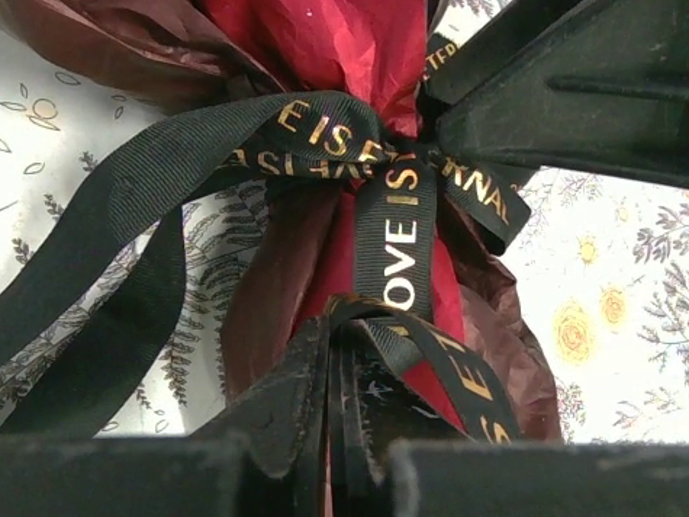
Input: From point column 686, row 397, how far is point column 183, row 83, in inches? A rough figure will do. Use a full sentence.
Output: The distance separating point column 686, row 397 and point column 183, row 83 is roughly 14 in.
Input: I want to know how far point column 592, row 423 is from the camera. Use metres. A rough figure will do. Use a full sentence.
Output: Along the camera's viewing axis, point column 592, row 423 is 0.33 m out.
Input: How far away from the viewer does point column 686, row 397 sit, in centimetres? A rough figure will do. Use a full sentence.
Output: The distance from the camera to point column 686, row 397 is 39 cm.
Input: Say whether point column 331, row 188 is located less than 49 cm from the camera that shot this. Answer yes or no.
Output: yes
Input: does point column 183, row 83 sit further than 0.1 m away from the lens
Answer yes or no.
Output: yes
